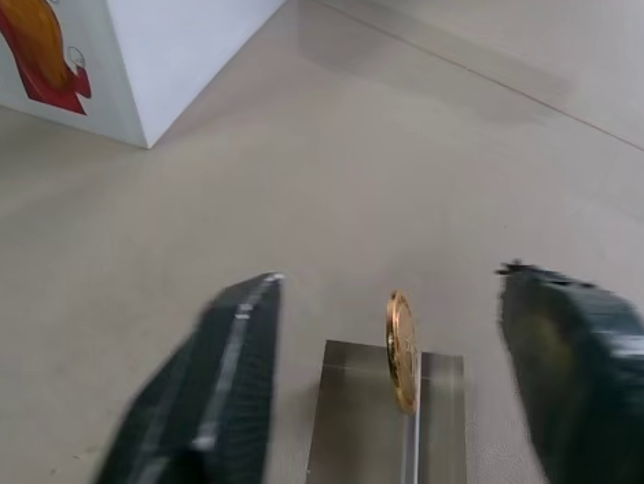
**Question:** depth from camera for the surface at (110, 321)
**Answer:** About 0.133 m

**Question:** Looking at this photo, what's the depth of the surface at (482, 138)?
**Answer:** About 0.182 m

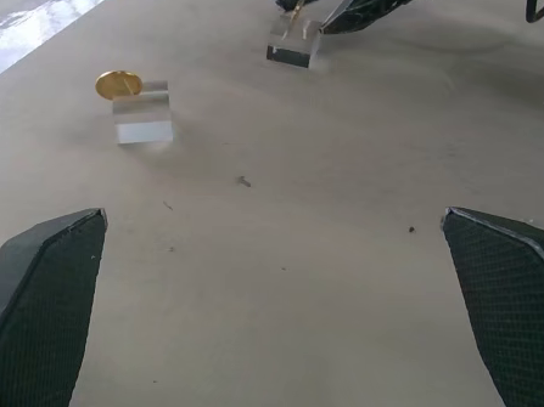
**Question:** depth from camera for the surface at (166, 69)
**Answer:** About 0.283 m

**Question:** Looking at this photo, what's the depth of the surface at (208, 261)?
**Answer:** About 0.185 m

